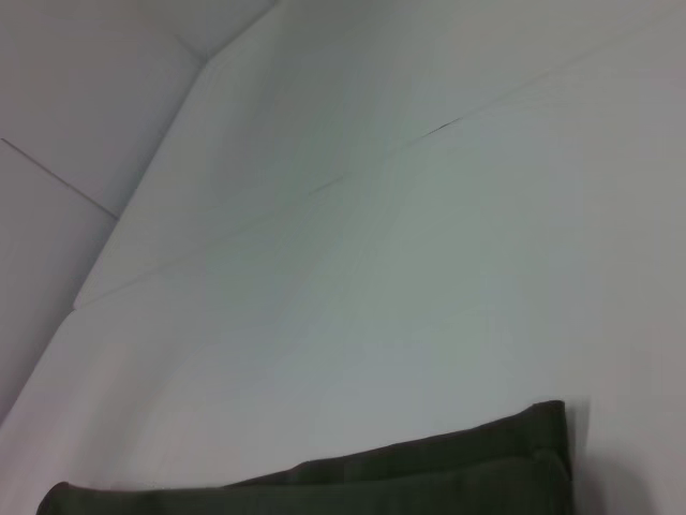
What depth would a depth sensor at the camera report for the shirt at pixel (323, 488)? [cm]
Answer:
34.3 centimetres
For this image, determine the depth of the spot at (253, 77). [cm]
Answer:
103.2 centimetres
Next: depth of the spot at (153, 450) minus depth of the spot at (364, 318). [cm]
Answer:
10.2 centimetres
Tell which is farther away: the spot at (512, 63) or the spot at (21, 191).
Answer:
The spot at (21, 191)
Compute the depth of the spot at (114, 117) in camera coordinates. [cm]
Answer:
115.0 centimetres
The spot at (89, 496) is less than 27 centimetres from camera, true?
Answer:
No
